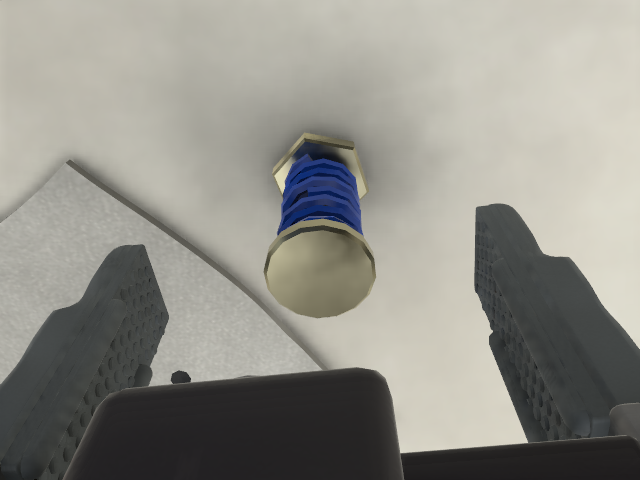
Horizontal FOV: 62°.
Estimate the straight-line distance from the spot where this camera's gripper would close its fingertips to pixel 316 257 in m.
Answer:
0.012

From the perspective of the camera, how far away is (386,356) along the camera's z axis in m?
0.258

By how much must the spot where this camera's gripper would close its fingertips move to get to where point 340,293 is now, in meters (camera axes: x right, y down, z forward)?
(0.008, 0.008, -0.006)

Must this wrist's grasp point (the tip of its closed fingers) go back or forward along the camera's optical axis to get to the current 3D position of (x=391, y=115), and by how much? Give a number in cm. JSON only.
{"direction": "forward", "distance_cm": 3.9}

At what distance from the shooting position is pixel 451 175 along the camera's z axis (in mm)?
209

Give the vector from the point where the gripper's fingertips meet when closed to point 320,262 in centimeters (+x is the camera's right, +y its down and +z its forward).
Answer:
(0.2, -0.1, -1.1)

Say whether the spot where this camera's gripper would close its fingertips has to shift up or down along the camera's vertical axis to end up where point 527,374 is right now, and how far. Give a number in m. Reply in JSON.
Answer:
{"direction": "down", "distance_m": 0.022}

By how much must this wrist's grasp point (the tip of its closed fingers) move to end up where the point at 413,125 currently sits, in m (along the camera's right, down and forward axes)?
(0.037, -0.051, 0.041)

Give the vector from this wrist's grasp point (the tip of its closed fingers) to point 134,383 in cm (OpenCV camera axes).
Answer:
(-4.6, 2.9, -2.2)

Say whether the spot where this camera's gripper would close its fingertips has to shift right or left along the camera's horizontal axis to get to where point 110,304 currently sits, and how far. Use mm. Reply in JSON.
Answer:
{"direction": "left", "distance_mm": 49}

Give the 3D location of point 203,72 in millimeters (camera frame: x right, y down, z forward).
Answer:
(-42, -60, 189)

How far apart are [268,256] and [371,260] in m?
0.029

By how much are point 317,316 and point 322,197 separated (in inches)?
1.42

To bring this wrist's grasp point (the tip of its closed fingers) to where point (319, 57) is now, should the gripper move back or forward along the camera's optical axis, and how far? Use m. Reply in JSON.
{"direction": "forward", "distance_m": 0.028}

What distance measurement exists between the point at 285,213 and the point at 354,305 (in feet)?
0.117

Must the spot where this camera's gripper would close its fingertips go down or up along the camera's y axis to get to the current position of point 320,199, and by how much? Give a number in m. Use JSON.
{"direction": "up", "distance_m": 0.020}

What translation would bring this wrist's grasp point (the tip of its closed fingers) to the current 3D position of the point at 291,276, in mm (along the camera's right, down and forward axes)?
(-6, 3, -9)

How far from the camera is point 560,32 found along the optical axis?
18.2 cm

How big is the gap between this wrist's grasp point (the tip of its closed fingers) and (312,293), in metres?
0.010

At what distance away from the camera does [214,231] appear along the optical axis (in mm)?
223
